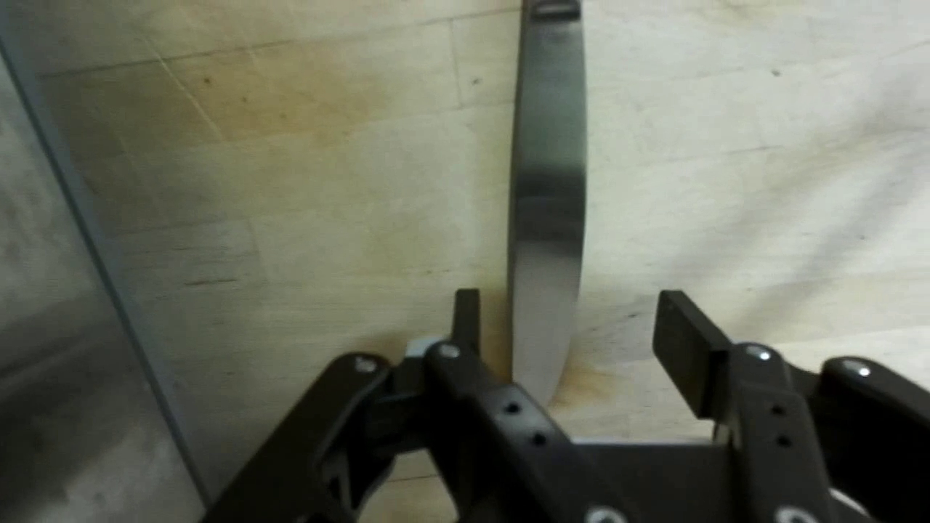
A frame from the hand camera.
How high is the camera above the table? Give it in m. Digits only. 0.157
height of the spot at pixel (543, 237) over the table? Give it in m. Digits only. 0.024
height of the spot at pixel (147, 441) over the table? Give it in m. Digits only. 0.064
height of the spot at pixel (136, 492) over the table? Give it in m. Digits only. 0.072
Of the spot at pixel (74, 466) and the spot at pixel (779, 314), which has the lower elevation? spot at pixel (779, 314)
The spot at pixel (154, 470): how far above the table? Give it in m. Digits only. 0.065
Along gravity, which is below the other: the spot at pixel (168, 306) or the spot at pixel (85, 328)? spot at pixel (168, 306)
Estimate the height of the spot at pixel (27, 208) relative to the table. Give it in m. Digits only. 0.067
